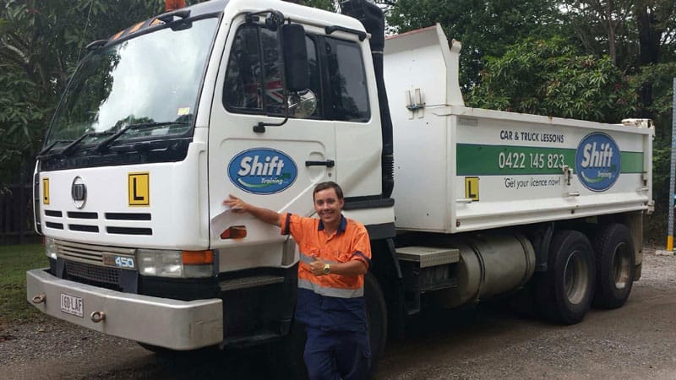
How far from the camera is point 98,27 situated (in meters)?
7.37

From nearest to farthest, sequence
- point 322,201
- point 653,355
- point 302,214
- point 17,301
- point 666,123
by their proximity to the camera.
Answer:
1. point 322,201
2. point 302,214
3. point 653,355
4. point 17,301
5. point 666,123

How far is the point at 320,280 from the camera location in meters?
3.54

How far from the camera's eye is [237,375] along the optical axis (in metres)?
5.07

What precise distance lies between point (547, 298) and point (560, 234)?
0.70 m

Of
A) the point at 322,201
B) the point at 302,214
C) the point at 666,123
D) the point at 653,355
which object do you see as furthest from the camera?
the point at 666,123

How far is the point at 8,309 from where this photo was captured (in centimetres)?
694

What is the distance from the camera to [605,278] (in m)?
7.27

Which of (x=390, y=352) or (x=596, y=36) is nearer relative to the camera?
(x=390, y=352)

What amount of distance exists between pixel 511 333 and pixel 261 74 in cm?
396

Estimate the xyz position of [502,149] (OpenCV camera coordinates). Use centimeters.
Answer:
(151, -38, 589)

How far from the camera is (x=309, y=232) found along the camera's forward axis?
368 cm

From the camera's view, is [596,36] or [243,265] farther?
[596,36]

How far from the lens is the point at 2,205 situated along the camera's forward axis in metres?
12.7

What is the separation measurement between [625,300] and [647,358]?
2385 millimetres

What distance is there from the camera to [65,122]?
4.73 metres

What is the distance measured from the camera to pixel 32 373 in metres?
5.09

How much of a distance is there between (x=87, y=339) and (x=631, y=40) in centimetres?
1656

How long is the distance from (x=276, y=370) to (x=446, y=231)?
1.80 metres

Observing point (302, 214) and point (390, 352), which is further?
point (390, 352)

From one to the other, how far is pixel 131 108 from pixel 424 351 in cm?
330

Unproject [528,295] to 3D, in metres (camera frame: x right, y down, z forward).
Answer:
(2.01, 1.11, 6.76)

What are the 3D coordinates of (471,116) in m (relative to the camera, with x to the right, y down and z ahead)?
(1.14, -0.62, 5.45)
